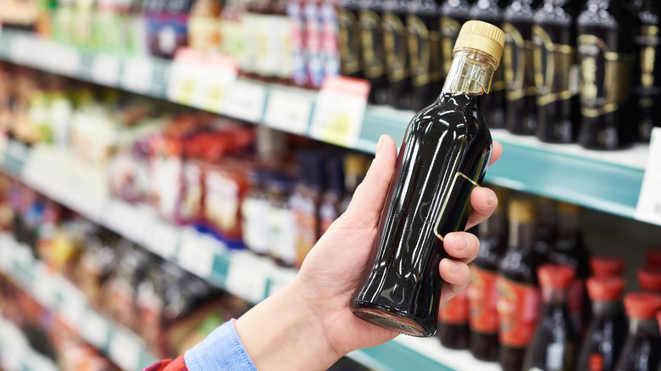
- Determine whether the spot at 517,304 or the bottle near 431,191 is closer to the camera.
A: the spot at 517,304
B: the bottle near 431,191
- B
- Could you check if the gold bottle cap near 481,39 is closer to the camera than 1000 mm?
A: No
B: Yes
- B
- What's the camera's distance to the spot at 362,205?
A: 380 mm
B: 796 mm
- B
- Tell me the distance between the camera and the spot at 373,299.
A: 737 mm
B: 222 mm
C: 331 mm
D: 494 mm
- A
